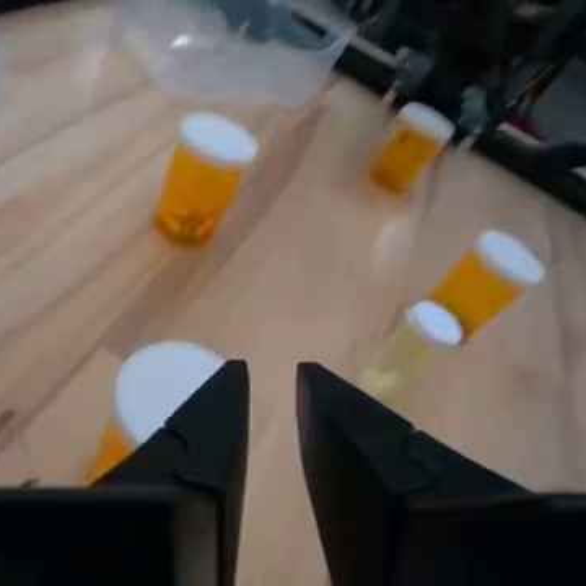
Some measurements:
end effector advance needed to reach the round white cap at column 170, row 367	2.2 in.
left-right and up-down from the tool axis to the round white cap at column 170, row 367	1.2 in to the left, 0.9 in down.
